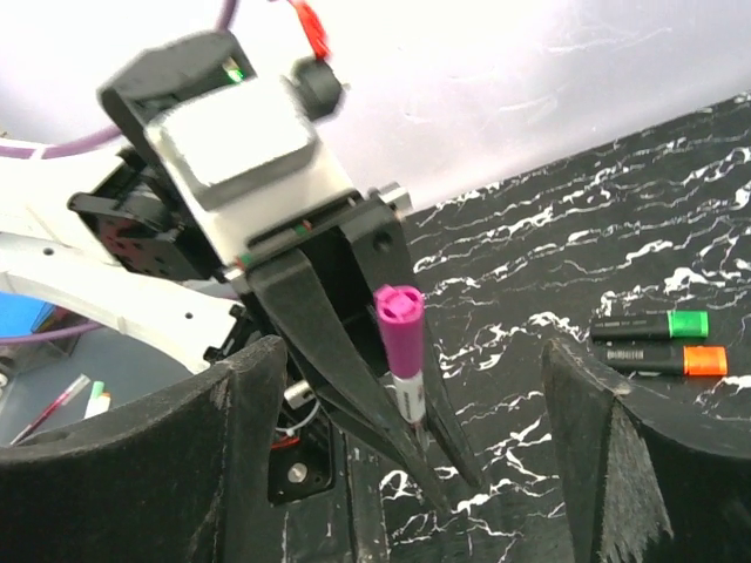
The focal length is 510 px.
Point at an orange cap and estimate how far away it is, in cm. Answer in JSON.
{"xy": [706, 364], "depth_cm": 45.0}
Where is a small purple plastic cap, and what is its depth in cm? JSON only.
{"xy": [399, 299], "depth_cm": 13.4}
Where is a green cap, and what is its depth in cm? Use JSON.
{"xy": [685, 321], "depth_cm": 48.1}
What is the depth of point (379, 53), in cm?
59.5
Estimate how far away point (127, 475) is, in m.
0.071
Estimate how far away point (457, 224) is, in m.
0.684
